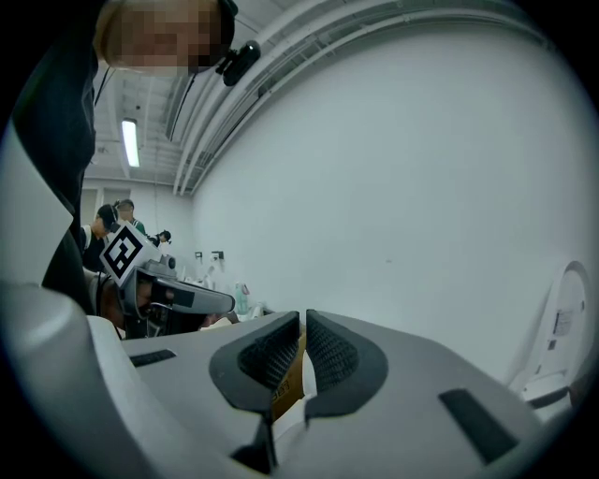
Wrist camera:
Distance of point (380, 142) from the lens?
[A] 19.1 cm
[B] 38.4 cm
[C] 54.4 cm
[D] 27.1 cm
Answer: C
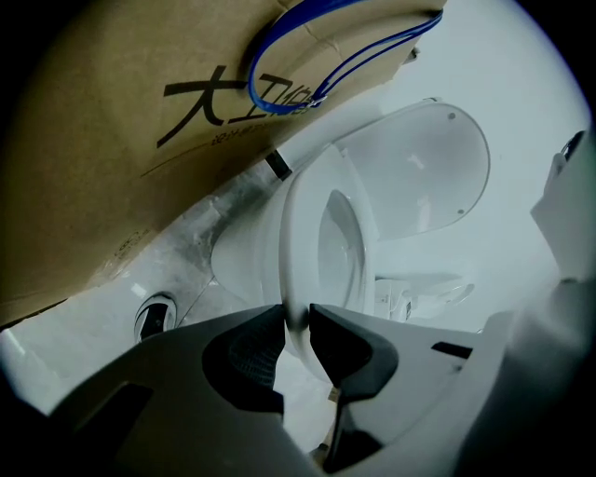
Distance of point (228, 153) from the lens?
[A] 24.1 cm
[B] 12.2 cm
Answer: A
